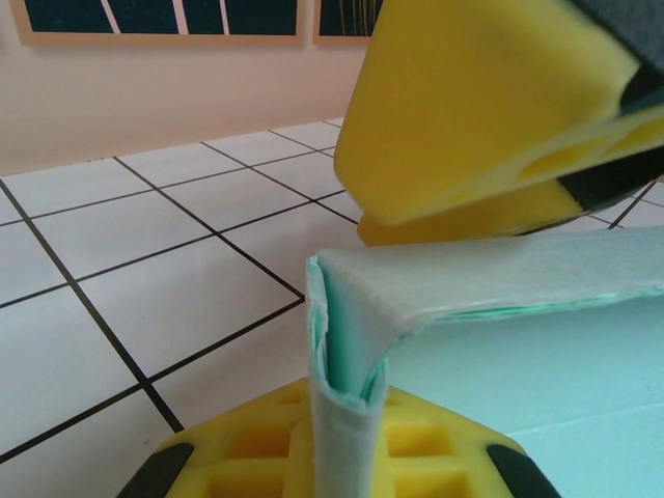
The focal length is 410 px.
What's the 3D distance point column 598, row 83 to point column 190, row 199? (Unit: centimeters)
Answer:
Around 34.5 cm.
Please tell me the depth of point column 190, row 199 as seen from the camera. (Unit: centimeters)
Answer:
Around 35.3 cm.
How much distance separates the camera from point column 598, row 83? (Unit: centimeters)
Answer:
Around 4.2 cm.
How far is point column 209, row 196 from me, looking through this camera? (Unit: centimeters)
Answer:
Around 36.2 cm.
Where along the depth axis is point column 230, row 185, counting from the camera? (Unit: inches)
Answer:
Around 15.2 in.
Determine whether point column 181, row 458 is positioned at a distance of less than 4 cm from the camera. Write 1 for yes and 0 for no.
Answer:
0
